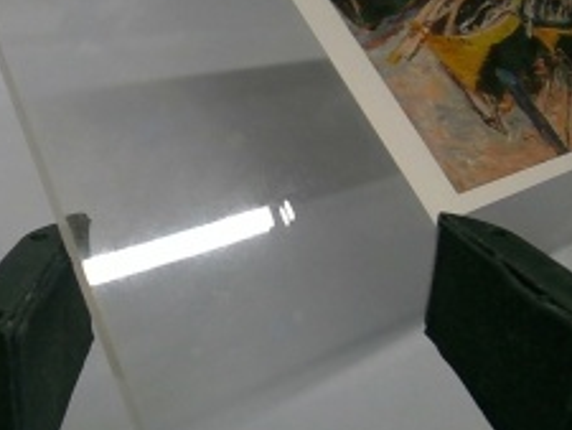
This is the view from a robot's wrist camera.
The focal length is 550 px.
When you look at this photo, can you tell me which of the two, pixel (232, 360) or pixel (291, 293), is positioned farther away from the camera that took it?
Pixel (291, 293).
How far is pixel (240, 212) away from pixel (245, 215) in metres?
0.002 metres.
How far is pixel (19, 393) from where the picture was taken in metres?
0.059 metres.
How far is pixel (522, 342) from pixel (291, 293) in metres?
0.096 metres.
